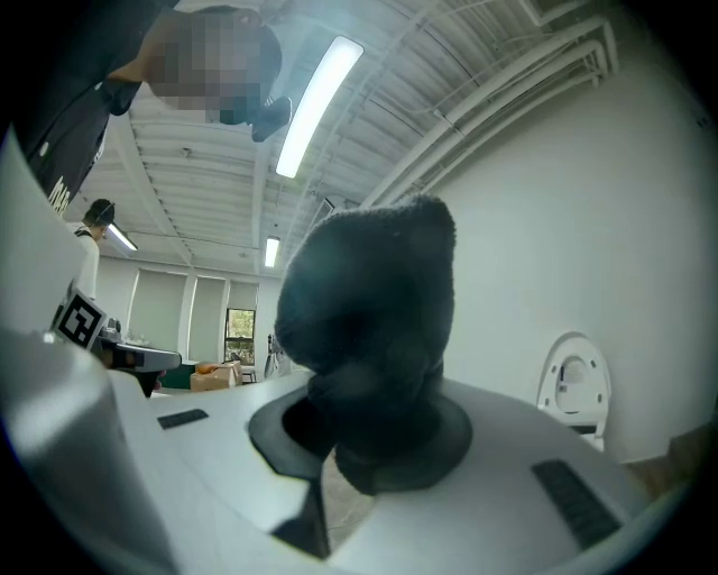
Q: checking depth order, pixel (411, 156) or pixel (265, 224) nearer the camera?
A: pixel (411, 156)
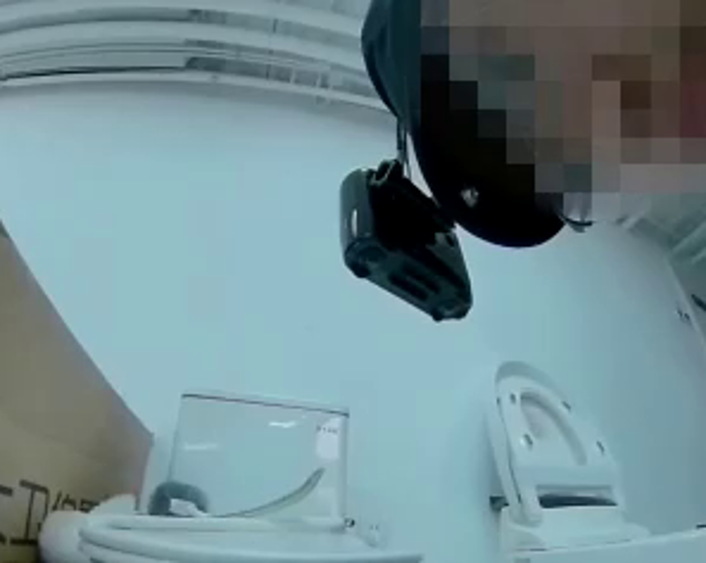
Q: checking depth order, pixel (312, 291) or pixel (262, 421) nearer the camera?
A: pixel (262, 421)
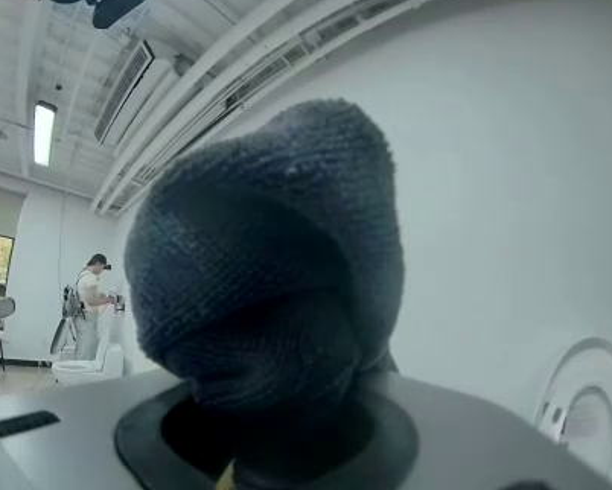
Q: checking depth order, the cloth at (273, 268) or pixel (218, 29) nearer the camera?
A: cloth at (273, 268)
